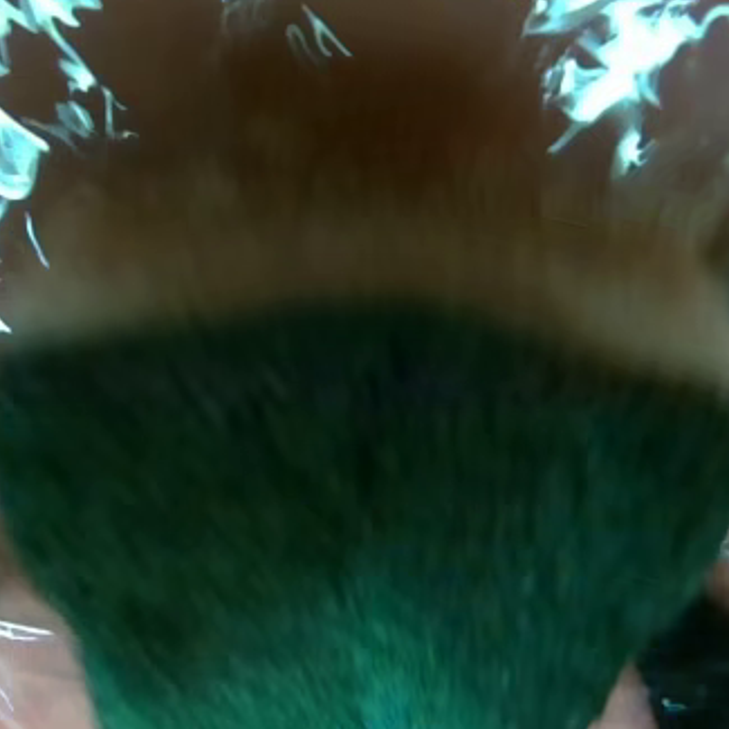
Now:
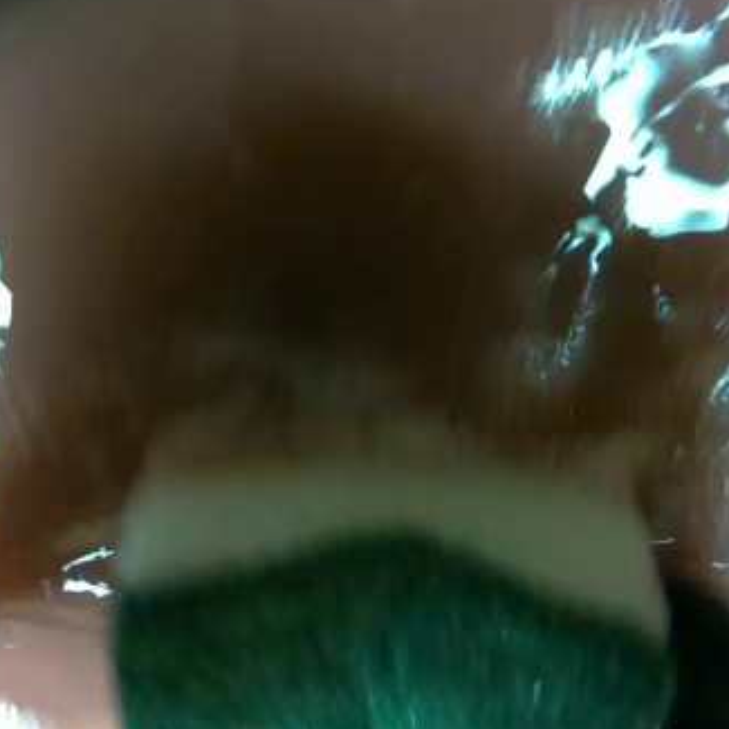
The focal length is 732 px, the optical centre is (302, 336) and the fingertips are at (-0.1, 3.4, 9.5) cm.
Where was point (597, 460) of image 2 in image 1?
[677, 220]
